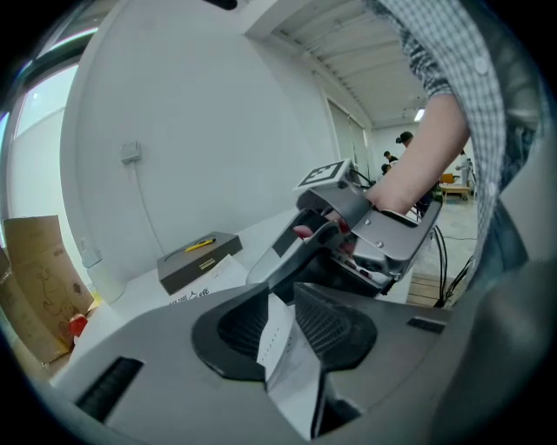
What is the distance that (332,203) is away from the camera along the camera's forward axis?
0.326ft

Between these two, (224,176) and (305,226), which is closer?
(305,226)

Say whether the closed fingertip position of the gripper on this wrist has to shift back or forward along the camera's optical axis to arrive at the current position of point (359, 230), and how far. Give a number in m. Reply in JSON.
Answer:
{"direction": "back", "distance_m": 0.022}

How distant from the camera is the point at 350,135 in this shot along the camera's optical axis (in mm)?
2591

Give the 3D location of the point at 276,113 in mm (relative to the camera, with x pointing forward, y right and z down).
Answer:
(832, -34, -817)

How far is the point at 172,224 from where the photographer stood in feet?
1.597

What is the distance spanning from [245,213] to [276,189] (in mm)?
279

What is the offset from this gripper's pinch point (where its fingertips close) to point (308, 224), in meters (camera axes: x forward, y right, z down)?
(0.005, 0.017, -0.050)

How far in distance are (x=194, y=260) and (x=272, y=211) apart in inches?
24.86

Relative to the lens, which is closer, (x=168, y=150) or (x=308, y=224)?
(x=308, y=224)

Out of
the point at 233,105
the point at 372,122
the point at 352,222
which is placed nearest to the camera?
the point at 352,222

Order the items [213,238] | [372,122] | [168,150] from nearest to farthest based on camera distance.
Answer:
[213,238] → [168,150] → [372,122]

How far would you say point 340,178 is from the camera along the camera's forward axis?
108mm

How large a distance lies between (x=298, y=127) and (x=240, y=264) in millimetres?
1198

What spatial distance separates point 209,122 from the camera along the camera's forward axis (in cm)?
53.9

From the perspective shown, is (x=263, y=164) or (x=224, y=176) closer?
(x=224, y=176)

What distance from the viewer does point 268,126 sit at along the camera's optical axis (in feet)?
2.609

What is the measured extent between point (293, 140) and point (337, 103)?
2.136 meters

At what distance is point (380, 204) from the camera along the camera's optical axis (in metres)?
0.099

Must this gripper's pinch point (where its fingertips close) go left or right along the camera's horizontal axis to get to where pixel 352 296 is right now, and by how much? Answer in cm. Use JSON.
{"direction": "right", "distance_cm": 3.8}

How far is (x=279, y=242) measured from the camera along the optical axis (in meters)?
0.117

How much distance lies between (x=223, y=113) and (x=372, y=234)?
0.879 metres

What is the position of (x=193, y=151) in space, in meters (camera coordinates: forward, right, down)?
(0.516, -0.416, -0.331)

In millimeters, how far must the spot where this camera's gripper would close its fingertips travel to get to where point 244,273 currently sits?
182

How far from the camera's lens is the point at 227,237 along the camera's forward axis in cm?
37.9

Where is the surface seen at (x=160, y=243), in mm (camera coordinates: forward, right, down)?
(451, -526, 102)

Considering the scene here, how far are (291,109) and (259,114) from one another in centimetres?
41.2
